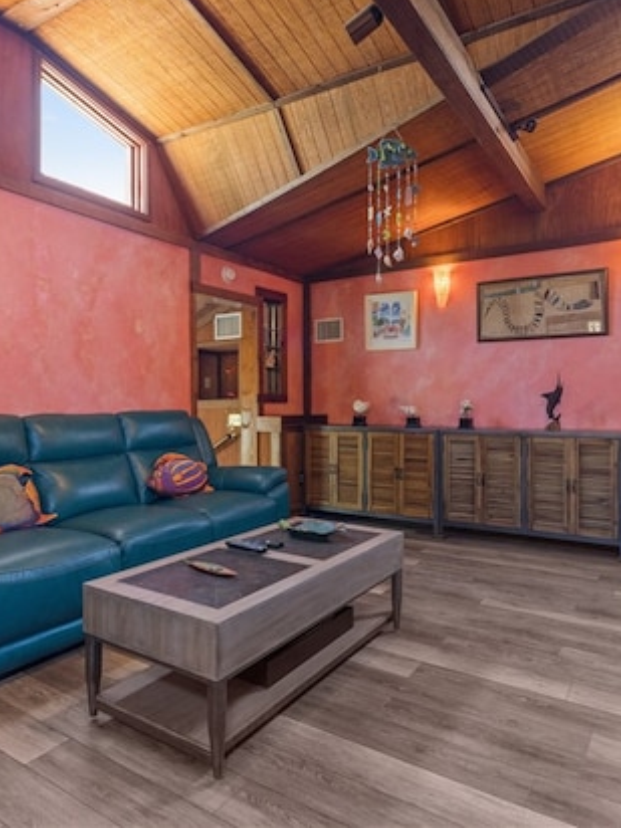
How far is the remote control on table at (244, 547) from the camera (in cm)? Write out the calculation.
Endpoints: (225, 542), (268, 548)
True size ≈ 18.9 cm
Size in pixels = √((268 - 225)² + (548 - 542)²) = 43 px
Focal length ≈ 500 px
Depth = focal length · true size / size in pixels = 500 · 18.9 / 43 = 219.8 cm
